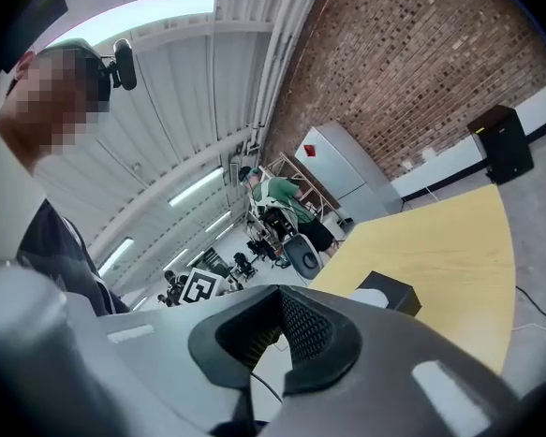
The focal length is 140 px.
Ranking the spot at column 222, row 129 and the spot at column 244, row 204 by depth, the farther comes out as the spot at column 244, row 204.
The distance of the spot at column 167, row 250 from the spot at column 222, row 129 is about 4.07 m.
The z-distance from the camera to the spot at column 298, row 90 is 1.56 m.
